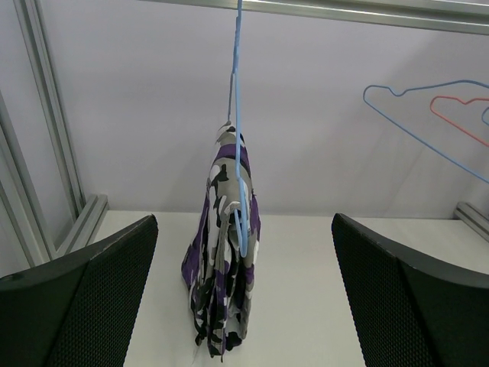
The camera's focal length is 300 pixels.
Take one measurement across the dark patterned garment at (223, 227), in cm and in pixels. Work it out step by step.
True size ≈ 30.3 cm
Edge pixels: (208, 347), (236, 136)
Apparent size = √((236 − 208)² + (347 − 136)²) = 213 px
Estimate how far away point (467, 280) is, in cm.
6.7
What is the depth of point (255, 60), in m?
0.619
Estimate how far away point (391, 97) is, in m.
0.685
